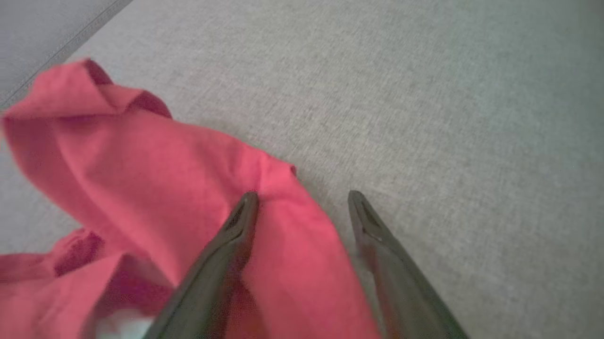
* **proximity winner the surface at 132,175 vs the surface at 476,138:** The surface at 132,175.
* **the surface at 300,199 depth estimate:** 9.6 cm.
* **camera-nearest of the surface at 241,119 and the surface at 303,266:** The surface at 303,266.
* **the surface at 57,141 depth value:** 7.6 cm.
* **spatial distance the surface at 476,138 to the surface at 57,141:** 17.8 cm.
* **the surface at 424,266 observed depth:** 9.5 cm.
* **real distance the surface at 303,266 to the surface at 132,175:** 7.0 cm.
